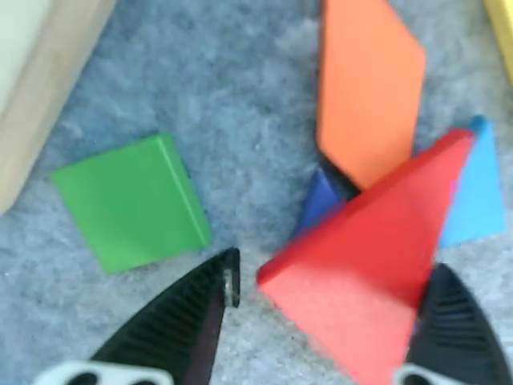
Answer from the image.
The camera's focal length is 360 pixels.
Distance of the orange parallelogram at x=369, y=80 relative to the tilted red triangle at x=369, y=257? [inches]
About 1.8 inches
Width of the green square please. [inches]
About 1.4 inches
